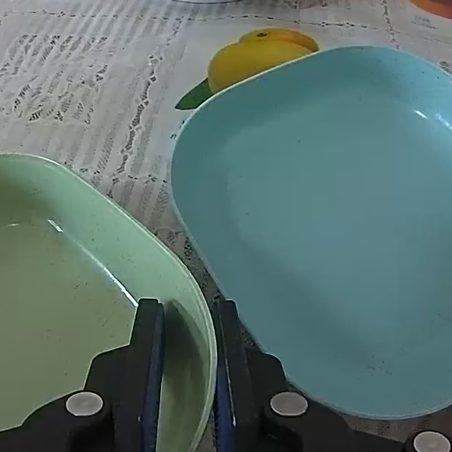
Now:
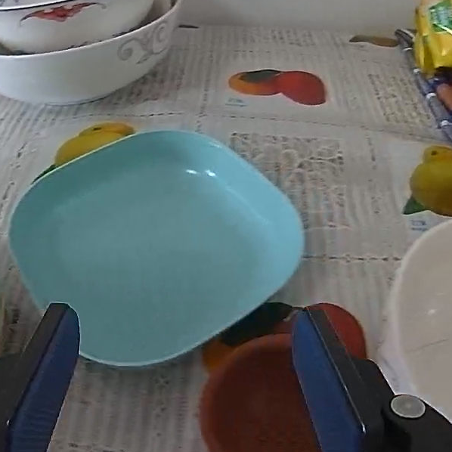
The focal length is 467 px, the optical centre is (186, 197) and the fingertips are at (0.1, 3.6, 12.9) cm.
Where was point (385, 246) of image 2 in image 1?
out of view
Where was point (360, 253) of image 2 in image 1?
out of view
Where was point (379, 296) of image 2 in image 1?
out of view
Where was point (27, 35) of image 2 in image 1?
out of view
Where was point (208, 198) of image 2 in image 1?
[444, 152]
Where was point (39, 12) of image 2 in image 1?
out of view
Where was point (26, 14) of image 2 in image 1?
out of view
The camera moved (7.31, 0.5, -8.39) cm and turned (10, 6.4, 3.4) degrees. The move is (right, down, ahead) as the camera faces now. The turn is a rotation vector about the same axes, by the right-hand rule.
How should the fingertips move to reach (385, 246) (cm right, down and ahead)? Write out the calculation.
Match in image 1: out of view, so can't triangulate
Depth by eye: about 26.0 cm
Right of the camera: about 11.9 cm
Down from the camera: about 3.0 cm
Offset = (right, down, depth) - fingertips = (11.9, 3.0, 26.0) - (0.1, 3.6, 12.9) = (11.8, -0.6, 13.1) cm
Is that point where the fingertips would close? no
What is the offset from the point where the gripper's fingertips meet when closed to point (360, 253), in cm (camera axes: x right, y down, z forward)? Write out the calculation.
Match in image 1: out of view, so can't triangulate
Depth by eye: about 25.7 cm
Right of the camera: about 10.1 cm
Down from the camera: about 3.3 cm
Offset = (right, down, depth) - fingertips = (10.1, 3.3, 25.7) - (0.1, 3.6, 12.9) = (10.0, -0.3, 12.8) cm
Is that point where the fingertips would close? no
